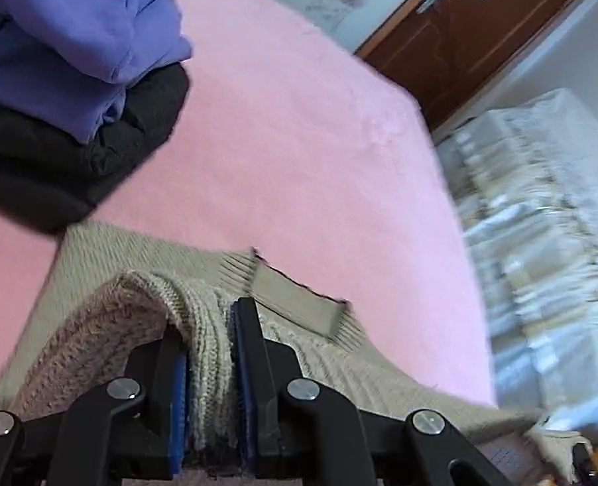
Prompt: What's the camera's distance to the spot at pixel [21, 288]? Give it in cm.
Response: 27.8 centimeters

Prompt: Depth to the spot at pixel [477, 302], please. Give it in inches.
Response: 35.7 inches

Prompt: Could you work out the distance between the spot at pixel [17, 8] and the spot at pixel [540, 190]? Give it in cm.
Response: 173.0 centimeters

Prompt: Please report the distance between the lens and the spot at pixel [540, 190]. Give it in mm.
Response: 1452 millimeters

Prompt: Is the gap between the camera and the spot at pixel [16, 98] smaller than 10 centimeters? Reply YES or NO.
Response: NO

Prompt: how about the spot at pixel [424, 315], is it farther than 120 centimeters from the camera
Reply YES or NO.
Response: NO

